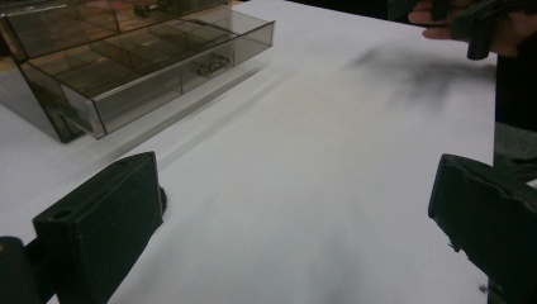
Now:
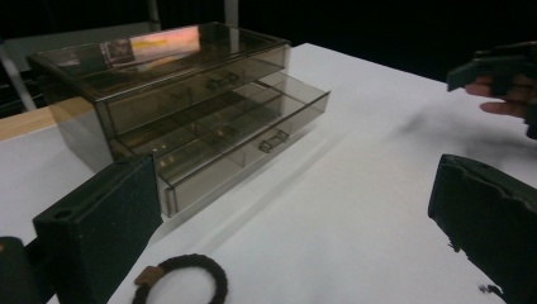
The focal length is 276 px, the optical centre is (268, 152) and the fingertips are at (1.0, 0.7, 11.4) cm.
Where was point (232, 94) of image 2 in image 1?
[168, 25]
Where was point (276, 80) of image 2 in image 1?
[220, 17]
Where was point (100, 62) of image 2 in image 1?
out of view
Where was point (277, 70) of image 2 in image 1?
[219, 4]
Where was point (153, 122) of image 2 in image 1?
[75, 47]
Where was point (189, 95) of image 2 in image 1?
[114, 18]
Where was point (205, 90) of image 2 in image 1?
[134, 16]
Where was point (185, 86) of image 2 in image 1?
[107, 8]
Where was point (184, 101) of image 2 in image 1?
[109, 27]
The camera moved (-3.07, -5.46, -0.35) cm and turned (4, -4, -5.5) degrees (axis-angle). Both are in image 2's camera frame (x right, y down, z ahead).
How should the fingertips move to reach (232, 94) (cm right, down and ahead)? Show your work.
In image 1: (168, 25)
Lens distortion: small
Corrected for the turn = (168, 25) rotated by (-4, 4, 5.5) degrees = (203, 42)
Disparity in y = 42 − 94 = -52 px
Pixels from centre = 42 − 152 = -110 px
Depth = (focal length × move down − pixels from centre × move ahead) / disparity = (276 × (-5.46) − (-110) × (-0.35)) / (-52) = (-1506.96 − 38.5) / (-52) = -1545.46 / (-52) = 29.7 cm
Right of the camera = (x − centre x) × depth / focal length = (232 − 268) × 29.7 / 276 = -3.9 cm
Down from the camera = (y − centre y) × depth / focal length = (94 − 152) × 29.7 / 276 = -6.2 cm
From the fingertips = (right, down, depth) − fingertips = (-3.9, -6.2, 29.7) − (1.0, 0.7, 11.4) = (-4.9, -6.9, 18.3) cm
Would closing now pinch that exact spot? no
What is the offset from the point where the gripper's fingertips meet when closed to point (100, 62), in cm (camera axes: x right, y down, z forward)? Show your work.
In image 1: out of view, so can't triangulate
Depth by eye ≈ 25.5 cm
Right of the camera ≈ -15.7 cm
Down from the camera ≈ -8.4 cm
From the fingertips = (right, down, depth) − fingertips = (-15.7, -8.4, 25.5) − (1.0, 0.7, 11.4) = (-16.7, -9.1, 14.1) cm
Would closing now pinch that exact spot? no
